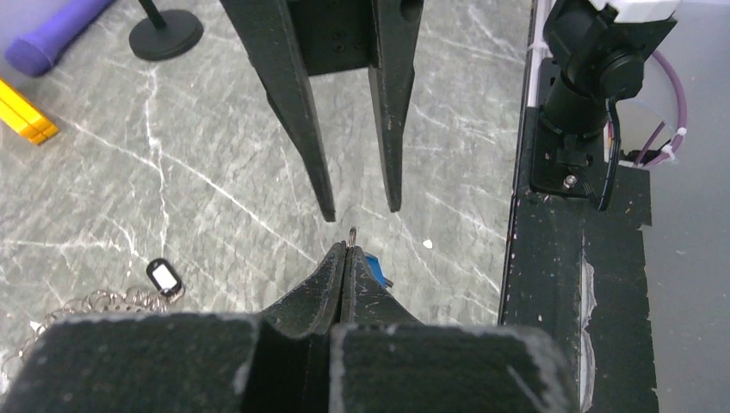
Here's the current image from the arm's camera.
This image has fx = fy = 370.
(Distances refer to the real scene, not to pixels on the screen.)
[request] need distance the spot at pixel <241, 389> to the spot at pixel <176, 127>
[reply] ~514 mm
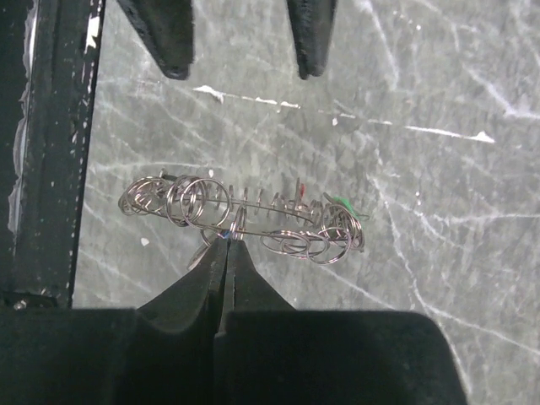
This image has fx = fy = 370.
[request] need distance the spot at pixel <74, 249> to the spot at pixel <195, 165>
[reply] ~166 mm
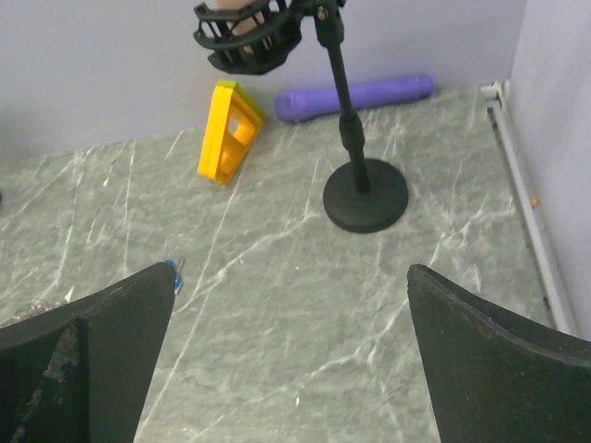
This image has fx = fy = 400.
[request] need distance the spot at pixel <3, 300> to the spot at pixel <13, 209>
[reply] ~179 mm
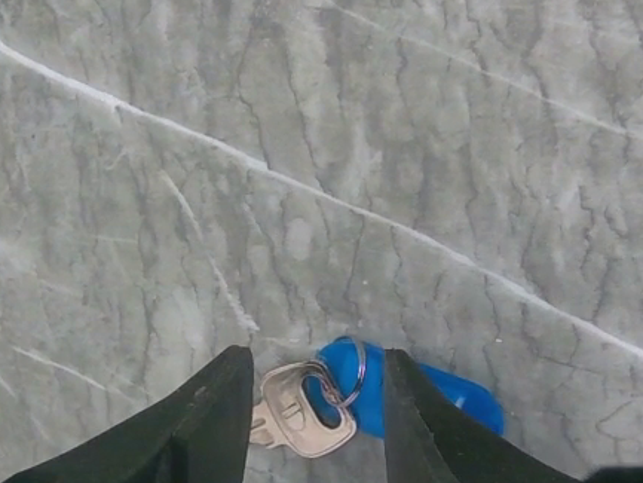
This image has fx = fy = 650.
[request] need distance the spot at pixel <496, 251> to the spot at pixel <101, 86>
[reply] ~107 mm
